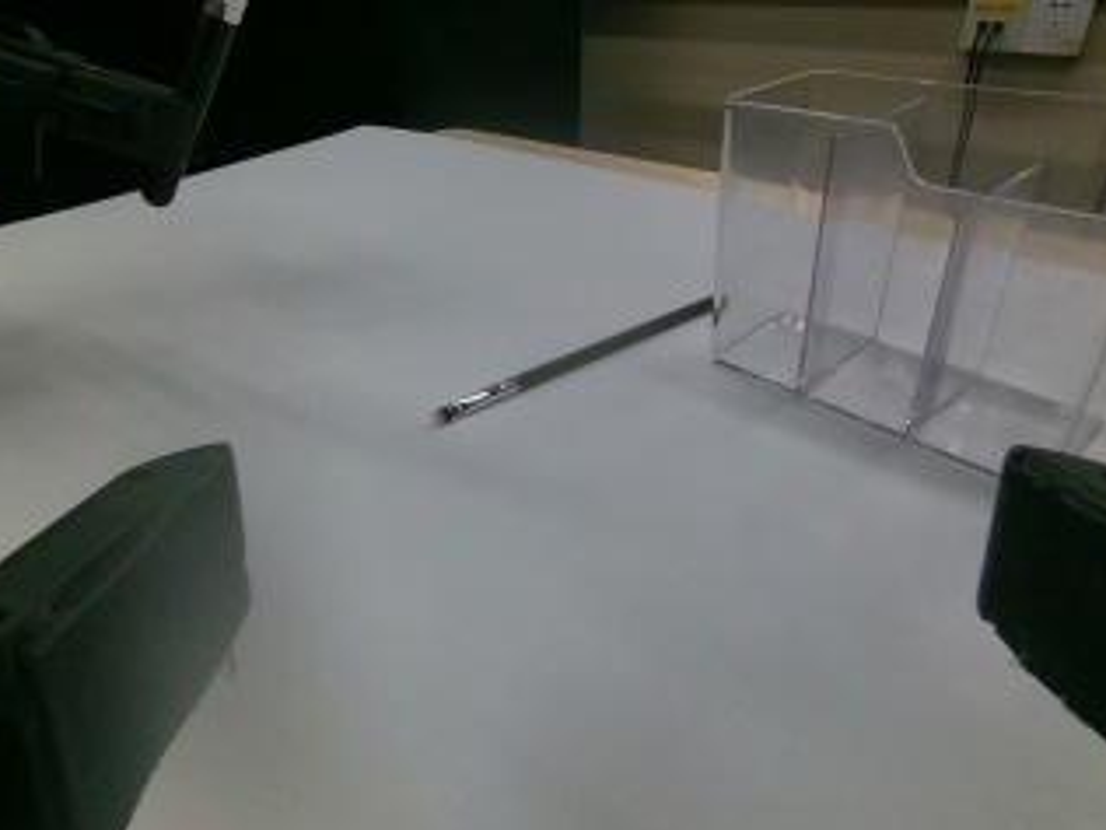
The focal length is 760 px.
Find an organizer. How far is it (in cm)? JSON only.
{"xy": [953, 218], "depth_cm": 21.1}
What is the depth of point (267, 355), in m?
0.34
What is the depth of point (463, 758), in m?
0.17
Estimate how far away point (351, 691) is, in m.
0.19
